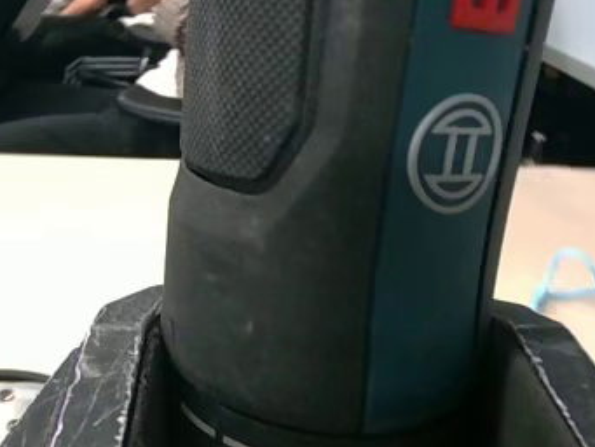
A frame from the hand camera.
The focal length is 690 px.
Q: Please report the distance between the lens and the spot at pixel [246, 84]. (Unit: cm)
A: 6.3 cm
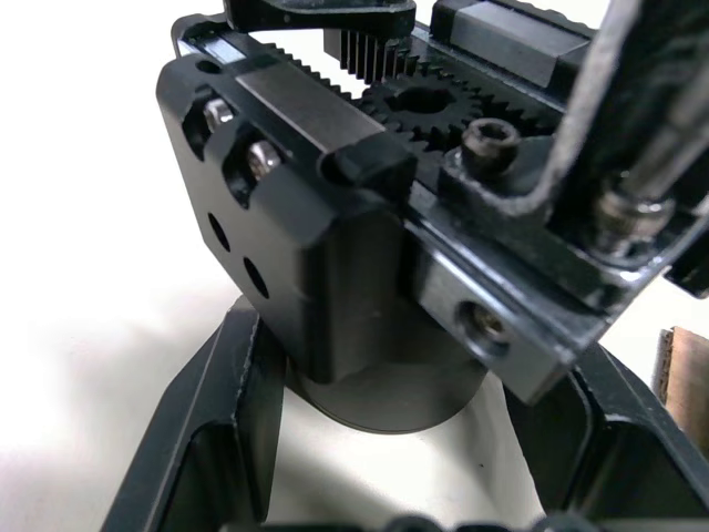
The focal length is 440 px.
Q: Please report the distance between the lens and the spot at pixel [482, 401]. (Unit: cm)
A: 9.7 cm
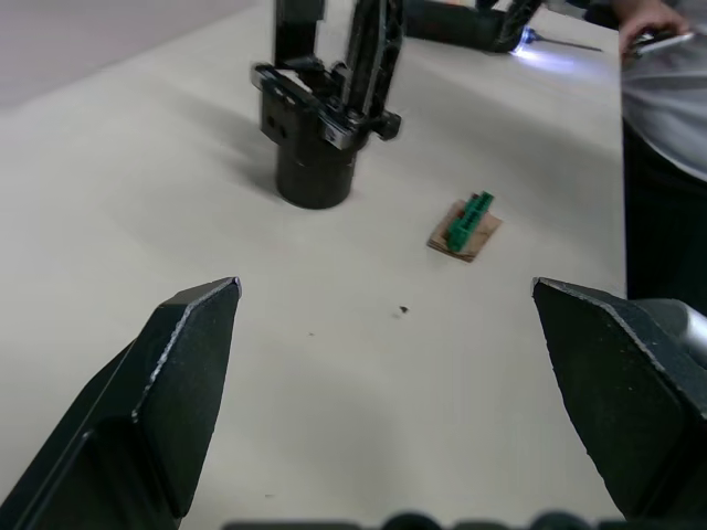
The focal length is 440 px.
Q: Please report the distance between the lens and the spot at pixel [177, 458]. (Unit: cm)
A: 6.7 cm
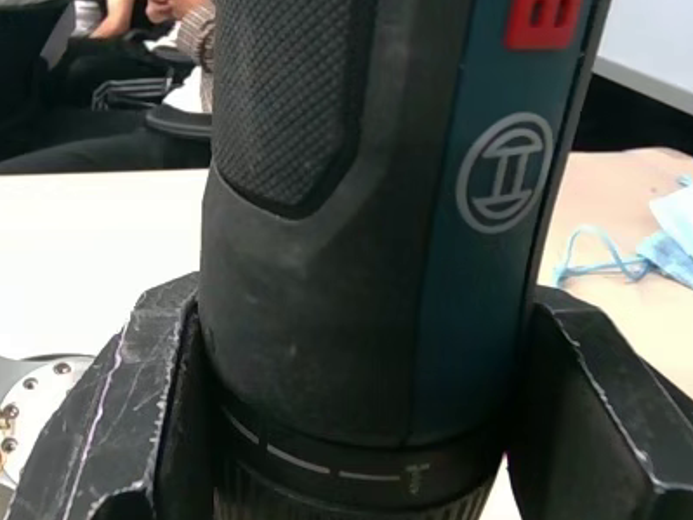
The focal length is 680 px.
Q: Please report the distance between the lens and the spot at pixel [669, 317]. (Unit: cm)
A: 50.5 cm
